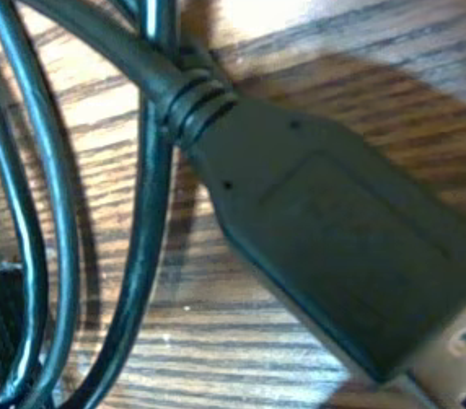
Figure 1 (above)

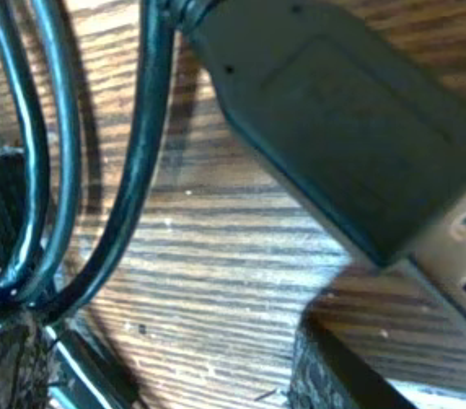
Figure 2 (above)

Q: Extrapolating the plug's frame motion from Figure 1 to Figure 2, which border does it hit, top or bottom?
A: top
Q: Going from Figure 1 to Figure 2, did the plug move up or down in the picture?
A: up
